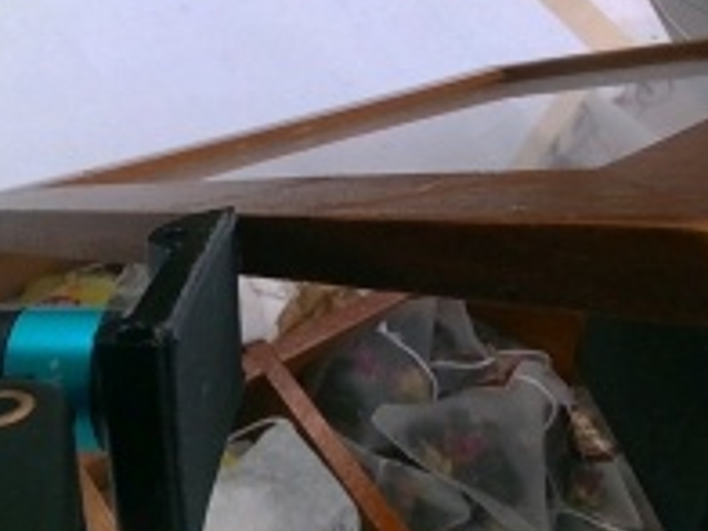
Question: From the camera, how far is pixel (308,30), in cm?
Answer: The camera is 42.9 cm from pixel (308,30).

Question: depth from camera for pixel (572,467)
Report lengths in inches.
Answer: Somewhere near 10.2 in.

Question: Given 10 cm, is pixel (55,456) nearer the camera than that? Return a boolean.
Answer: True

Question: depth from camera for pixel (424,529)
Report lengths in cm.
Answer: That's 21.6 cm.

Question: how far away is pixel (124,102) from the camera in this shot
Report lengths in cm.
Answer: I'd estimate 33.6 cm.

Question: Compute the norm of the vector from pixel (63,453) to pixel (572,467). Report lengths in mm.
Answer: It's about 225 mm.

